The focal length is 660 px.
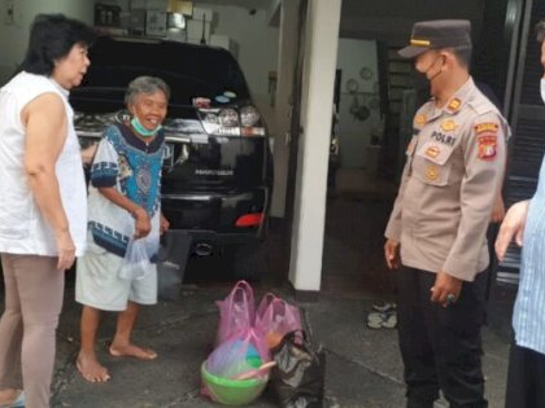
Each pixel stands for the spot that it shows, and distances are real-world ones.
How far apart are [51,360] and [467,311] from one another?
170 centimetres

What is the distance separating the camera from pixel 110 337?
13.3ft

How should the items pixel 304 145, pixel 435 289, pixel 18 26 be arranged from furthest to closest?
1. pixel 18 26
2. pixel 304 145
3. pixel 435 289

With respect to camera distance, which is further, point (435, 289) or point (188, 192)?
point (188, 192)

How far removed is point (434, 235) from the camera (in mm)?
2603

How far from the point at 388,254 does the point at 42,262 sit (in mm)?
1463

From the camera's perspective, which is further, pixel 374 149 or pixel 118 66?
pixel 374 149

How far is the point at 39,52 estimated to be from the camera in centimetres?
260

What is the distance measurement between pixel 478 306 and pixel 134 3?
9.31 m

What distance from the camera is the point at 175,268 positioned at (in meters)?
3.70

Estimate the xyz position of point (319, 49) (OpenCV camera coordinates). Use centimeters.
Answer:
(32, -105, 451)

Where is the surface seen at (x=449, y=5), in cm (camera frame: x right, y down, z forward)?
(232, -261, 859)

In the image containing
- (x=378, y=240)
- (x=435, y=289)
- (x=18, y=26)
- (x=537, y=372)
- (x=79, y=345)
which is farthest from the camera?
(x=378, y=240)

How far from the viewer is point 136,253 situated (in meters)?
3.44

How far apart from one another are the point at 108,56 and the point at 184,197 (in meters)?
1.38

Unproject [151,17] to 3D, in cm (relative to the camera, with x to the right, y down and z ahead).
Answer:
(-179, -277, 997)

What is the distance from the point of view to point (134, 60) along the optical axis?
5050 mm

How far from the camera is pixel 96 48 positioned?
5.10m

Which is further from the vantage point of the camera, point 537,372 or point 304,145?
point 304,145

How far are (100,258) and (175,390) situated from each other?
76cm

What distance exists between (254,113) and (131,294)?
165cm

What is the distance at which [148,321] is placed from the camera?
14.2 feet

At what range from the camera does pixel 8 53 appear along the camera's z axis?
5.67 m
